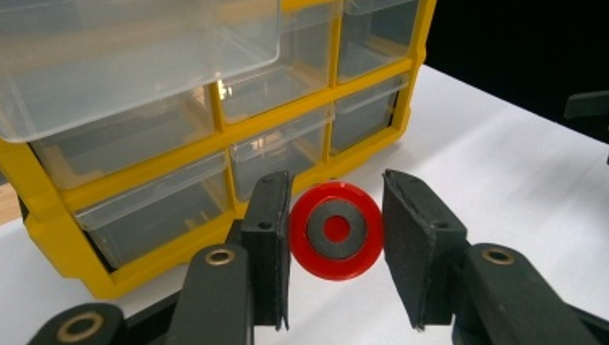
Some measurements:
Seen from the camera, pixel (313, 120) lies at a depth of 13.4 inches.
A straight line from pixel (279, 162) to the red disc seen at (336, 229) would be 10.7 inches long.
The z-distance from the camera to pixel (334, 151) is 16.2 inches.
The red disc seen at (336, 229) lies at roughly 3.6 inches from the camera.
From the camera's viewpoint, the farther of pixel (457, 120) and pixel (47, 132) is pixel (457, 120).
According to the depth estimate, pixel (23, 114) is 4.6 inches from the camera.
